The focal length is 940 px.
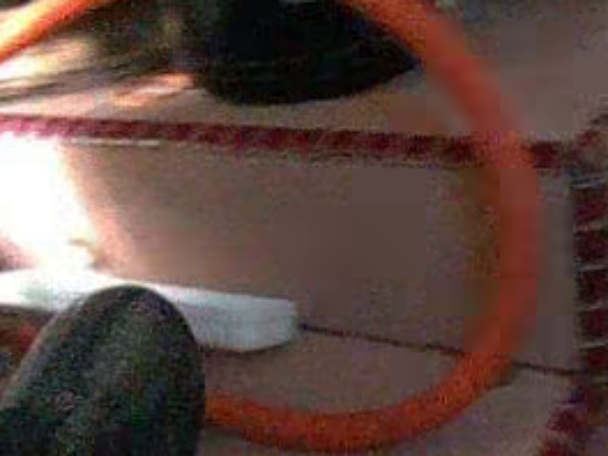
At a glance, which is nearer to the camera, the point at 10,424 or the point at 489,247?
the point at 10,424

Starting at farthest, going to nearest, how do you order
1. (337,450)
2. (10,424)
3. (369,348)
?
(369,348) → (337,450) → (10,424)

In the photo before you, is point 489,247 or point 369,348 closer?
point 489,247

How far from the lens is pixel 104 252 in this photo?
559 millimetres

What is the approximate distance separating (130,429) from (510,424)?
0.339 metres

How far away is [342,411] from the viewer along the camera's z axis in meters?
0.429

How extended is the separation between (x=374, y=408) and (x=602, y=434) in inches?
4.39

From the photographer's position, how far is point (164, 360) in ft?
0.301

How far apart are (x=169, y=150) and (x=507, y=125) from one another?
210mm

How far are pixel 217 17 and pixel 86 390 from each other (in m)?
0.431

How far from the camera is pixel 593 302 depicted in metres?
0.400

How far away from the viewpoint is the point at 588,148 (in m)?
0.384

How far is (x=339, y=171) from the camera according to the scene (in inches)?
17.18

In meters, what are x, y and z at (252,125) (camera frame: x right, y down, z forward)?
(-0.024, -0.050, 0.480)

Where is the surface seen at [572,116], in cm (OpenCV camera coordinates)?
(12.3, -5.1, 42.2)

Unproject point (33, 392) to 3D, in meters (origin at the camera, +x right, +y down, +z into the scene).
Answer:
(-0.022, 0.014, 0.079)

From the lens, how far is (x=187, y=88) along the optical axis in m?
0.548

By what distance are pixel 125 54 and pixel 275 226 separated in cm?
18.1

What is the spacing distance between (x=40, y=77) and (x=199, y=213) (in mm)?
168

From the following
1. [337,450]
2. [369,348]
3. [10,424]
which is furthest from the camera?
[369,348]

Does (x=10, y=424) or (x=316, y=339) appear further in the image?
(x=316, y=339)

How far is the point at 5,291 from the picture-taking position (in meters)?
0.532

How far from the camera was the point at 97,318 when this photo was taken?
0.093m
